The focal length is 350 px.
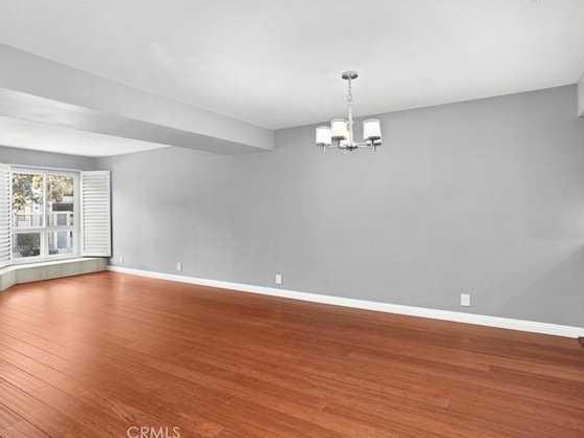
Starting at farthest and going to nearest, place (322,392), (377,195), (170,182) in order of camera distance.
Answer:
1. (170,182)
2. (377,195)
3. (322,392)

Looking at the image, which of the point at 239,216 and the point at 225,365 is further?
the point at 239,216

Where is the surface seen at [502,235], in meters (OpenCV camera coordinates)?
(2.35, 0.18, 3.92)

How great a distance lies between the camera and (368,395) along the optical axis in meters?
2.52

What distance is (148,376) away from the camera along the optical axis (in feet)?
9.16

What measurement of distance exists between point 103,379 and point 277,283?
123 inches

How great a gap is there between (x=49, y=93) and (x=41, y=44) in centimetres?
41

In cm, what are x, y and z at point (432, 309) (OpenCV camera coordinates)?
(173, 112, 431)

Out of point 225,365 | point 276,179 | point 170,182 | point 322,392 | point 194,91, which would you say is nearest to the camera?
point 322,392

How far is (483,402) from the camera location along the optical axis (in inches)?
95.8

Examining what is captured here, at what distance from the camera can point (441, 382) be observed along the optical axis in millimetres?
2708

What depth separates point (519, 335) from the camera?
3.69 metres

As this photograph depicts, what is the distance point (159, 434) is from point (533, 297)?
3.82 meters

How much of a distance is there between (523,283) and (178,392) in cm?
363

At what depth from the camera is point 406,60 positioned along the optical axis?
2986mm

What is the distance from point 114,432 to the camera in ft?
6.83

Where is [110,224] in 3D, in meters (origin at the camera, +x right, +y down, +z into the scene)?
(-4.16, 0.13, 7.85)

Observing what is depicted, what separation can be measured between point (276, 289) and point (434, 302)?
2.37 meters

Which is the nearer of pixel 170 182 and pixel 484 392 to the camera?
pixel 484 392

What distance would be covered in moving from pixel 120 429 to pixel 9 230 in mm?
6258

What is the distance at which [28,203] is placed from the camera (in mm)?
7126

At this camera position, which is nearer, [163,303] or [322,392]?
[322,392]

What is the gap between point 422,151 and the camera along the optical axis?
14.3 feet
